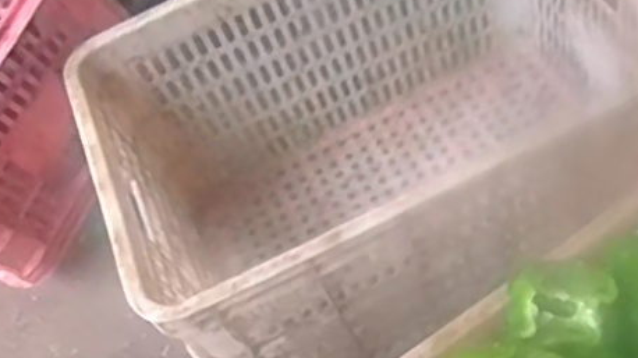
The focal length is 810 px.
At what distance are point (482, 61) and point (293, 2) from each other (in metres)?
0.332

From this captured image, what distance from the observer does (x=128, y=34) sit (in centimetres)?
87.8

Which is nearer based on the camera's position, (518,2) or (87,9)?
(87,9)

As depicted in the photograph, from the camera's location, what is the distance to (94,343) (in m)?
1.059

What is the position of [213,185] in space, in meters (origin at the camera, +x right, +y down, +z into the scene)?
(-0.139, 0.010, 1.097)

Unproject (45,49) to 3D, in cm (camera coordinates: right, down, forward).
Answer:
(-29.4, -14.0, 90.9)

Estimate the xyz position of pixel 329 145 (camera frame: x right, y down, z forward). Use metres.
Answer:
(0.016, -0.046, 1.120)

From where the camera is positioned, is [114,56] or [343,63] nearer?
[114,56]

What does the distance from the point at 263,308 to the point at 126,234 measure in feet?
0.448

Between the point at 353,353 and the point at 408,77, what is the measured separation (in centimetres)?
43.6

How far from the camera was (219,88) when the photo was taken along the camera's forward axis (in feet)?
3.242

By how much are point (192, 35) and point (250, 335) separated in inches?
14.39

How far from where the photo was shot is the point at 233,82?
38.87 inches

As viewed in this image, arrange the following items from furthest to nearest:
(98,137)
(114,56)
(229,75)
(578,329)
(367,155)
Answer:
(367,155)
(229,75)
(114,56)
(98,137)
(578,329)

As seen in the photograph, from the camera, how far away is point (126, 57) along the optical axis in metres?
0.893

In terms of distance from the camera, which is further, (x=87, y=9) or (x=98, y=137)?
(x=87, y=9)

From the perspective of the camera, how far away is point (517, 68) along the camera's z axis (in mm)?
1110

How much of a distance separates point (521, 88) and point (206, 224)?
0.466 m

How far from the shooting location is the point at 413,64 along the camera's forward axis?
1086 millimetres

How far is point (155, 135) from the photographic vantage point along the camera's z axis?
1.000 metres

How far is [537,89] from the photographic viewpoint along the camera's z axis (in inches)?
42.39

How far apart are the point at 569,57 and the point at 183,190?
0.523m

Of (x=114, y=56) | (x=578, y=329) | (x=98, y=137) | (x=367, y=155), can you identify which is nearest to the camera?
(x=578, y=329)
